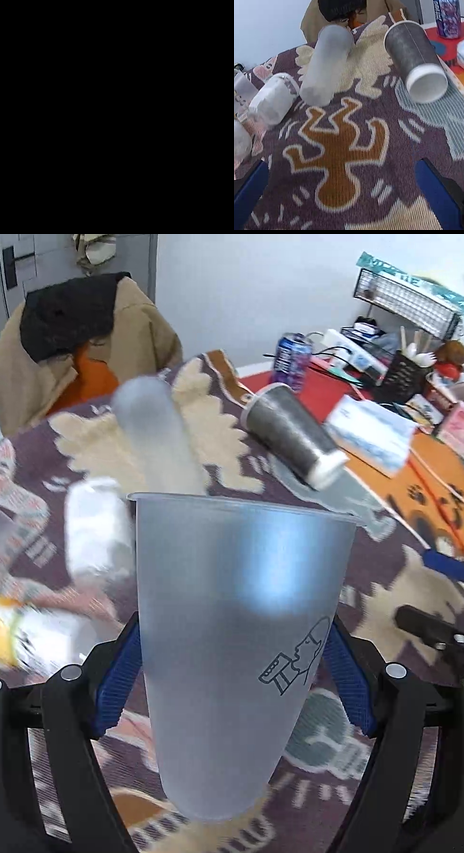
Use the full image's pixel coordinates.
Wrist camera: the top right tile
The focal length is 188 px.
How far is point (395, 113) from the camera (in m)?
0.275
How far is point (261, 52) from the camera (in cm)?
176.3
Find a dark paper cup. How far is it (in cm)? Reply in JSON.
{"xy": [415, 59], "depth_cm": 24.7}
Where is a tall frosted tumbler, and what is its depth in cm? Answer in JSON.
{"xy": [325, 65], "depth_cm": 35.7}
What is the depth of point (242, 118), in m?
0.413
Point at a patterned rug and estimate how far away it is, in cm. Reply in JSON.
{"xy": [341, 172], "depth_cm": 23.3}
